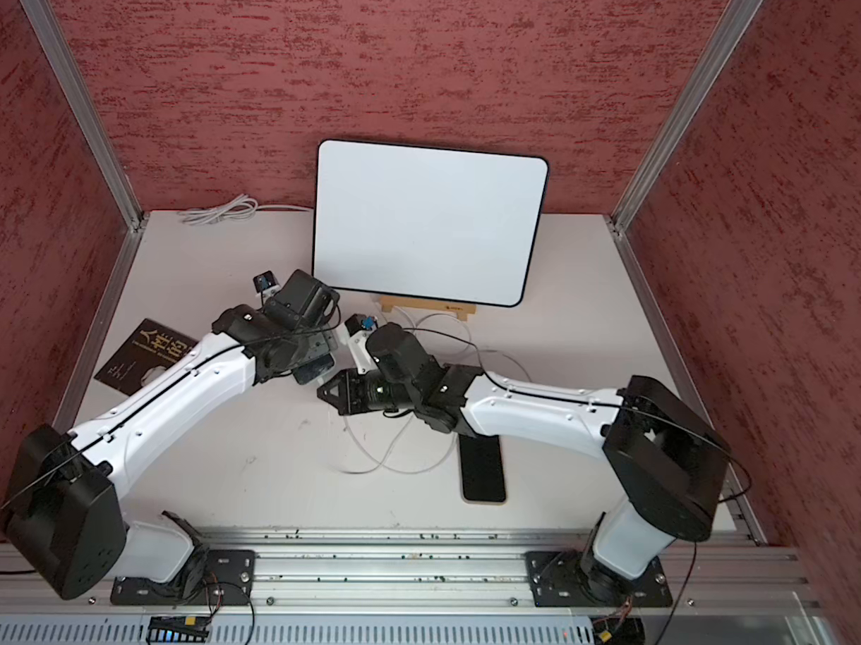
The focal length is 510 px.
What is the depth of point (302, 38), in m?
0.926
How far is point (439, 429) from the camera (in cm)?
64.6
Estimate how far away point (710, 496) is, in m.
0.455
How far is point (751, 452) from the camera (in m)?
0.859
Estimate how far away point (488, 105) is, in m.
1.036
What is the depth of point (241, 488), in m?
0.836
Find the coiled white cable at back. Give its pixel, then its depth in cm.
(193, 216), 119.3 cm
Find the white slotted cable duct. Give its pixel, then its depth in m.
(10, 632), 0.710 m
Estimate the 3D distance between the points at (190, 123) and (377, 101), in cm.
39.3
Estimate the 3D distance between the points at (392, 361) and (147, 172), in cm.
81.2
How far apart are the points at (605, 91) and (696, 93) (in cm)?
17.1
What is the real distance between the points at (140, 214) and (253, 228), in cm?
28.9
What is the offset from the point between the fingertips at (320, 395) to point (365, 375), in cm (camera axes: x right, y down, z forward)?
7.2, -4.8, -6.9
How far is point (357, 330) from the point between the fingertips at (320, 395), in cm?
13.7
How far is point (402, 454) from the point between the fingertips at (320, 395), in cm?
18.7
